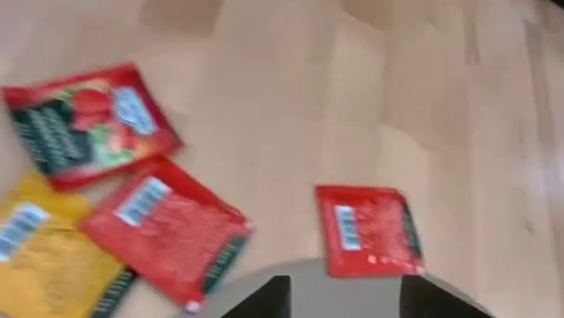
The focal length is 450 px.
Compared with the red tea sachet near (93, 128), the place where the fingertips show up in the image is lower.
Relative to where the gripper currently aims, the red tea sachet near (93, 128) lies 13.0 centimeters left and 2.0 centimeters up.
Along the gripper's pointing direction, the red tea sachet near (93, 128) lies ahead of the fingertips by 14.9 centimeters.
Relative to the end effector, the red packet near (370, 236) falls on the right.
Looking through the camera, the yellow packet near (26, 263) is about 20.5 centimeters away.
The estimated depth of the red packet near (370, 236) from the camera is 30.2 centimeters.
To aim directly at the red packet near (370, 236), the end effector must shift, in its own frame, down.
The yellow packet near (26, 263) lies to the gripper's left.
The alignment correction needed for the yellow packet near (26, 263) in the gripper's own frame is 14.2 centimeters left and 3.4 centimeters down.
